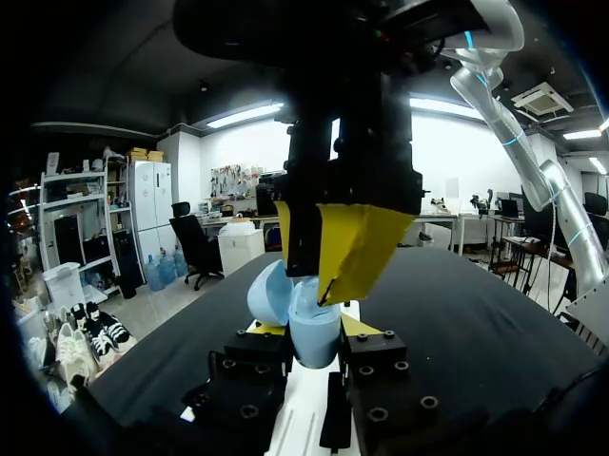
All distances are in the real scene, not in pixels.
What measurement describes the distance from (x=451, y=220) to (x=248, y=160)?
3.27 m

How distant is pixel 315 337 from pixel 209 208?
3.83m

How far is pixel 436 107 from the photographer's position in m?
2.31

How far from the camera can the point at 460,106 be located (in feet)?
6.82

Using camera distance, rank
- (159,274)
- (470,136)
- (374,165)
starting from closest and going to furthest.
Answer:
(374,165) → (159,274) → (470,136)

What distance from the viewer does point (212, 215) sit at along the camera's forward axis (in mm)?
3070

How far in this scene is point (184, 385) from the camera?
0.14m

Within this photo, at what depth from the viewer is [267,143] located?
3.07m

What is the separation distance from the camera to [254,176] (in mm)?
3153

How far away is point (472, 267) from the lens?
0.43 m

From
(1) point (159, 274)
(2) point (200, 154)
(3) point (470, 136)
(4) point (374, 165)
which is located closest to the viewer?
(4) point (374, 165)

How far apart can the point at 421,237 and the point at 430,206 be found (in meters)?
0.62

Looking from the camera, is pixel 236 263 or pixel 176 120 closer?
pixel 236 263

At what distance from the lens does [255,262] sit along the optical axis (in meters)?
0.62

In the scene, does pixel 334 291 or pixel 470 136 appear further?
pixel 470 136

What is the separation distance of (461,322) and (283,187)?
317 millimetres

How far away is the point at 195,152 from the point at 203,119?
0.74m

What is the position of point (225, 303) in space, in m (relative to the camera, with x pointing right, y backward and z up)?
(-0.184, -0.352, -0.127)

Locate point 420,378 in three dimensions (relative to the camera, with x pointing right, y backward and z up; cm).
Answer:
(10.9, -15.7, -15.0)

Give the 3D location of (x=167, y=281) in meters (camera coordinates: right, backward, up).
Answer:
(-2.131, -2.216, -0.601)

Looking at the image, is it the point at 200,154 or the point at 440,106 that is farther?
the point at 200,154

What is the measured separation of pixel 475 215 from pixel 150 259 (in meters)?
4.54

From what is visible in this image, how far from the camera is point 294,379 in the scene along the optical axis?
17.0 cm
